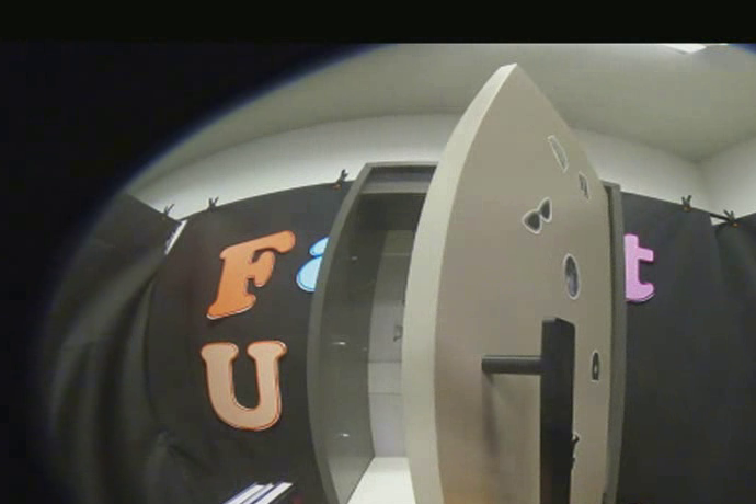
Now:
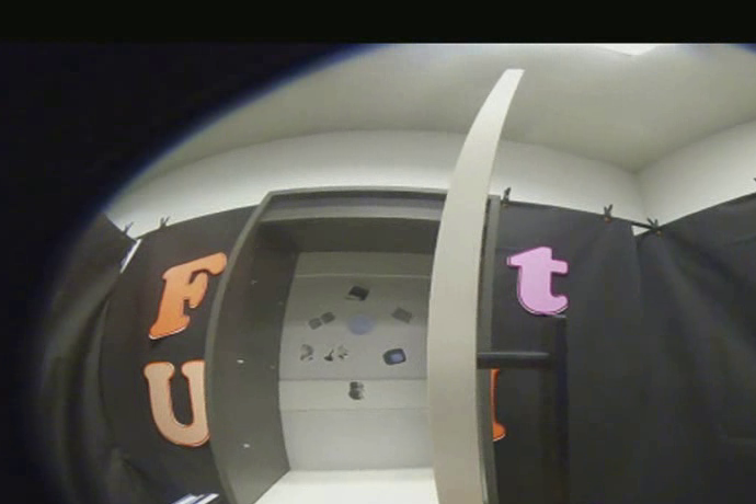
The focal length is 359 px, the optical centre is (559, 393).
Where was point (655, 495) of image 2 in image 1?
[725, 484]
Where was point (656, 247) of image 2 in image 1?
[734, 239]
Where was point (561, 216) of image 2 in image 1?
[642, 204]
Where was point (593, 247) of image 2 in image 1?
[674, 236]
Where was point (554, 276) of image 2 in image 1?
[642, 264]
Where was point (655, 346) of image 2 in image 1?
[734, 338]
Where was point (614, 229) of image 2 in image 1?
[693, 219]
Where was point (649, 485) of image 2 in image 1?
[719, 474]
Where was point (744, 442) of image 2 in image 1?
out of view
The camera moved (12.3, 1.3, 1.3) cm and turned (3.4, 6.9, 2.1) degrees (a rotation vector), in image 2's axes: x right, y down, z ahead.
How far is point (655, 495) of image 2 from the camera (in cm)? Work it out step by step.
In image 1: (725, 484)
Lens distortion: too large to triangulate
Depth by eye ≈ 111.0 cm
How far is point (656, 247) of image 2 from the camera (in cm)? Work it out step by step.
In image 1: (734, 239)
Lens distortion: too large to triangulate
Depth by eye ≈ 111.1 cm
